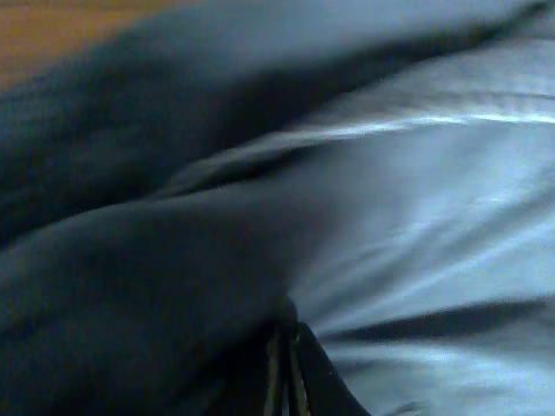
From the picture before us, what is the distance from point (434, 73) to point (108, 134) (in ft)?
0.387

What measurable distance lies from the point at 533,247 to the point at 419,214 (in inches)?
2.17

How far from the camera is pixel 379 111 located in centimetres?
13.5

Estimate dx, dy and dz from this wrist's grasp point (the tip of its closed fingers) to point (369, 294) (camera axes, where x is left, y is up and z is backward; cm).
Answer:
(-3.2, 0.3, -4.0)

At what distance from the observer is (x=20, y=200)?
0.112m

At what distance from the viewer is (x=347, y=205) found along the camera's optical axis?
134 millimetres

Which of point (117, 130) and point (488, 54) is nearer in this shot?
point (117, 130)

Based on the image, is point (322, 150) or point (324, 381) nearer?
point (324, 381)

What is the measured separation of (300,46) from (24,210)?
101mm

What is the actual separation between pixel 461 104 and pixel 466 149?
0.017 meters

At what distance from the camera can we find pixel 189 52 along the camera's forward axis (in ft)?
0.402

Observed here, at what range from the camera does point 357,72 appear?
5.31 inches

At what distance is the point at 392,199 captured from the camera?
0.458ft

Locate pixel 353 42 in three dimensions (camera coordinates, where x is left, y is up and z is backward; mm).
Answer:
(-27, 58, -131)

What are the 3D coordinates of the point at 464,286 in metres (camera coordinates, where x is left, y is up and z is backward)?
(-0.073, -0.031, -0.145)

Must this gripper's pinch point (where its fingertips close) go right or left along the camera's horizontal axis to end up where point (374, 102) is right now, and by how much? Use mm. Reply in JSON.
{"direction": "right", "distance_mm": 34}

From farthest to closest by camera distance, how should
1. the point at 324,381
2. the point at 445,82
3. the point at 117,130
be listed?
the point at 445,82 > the point at 117,130 > the point at 324,381

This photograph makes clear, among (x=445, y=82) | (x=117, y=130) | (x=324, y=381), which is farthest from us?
(x=445, y=82)

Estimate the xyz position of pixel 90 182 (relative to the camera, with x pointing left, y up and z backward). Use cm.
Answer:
(5.8, 0.8, -11.8)

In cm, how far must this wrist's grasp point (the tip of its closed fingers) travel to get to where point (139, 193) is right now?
6.5

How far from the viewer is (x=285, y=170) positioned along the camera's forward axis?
130mm

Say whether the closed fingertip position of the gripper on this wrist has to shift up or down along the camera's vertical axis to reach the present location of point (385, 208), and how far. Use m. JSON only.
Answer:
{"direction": "up", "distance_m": 0.034}

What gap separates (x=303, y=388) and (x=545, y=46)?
0.164 metres

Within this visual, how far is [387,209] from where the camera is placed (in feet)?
0.456

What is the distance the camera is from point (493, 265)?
14.8 cm

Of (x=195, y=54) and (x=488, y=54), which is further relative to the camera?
(x=488, y=54)

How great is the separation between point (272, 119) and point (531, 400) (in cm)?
14.8
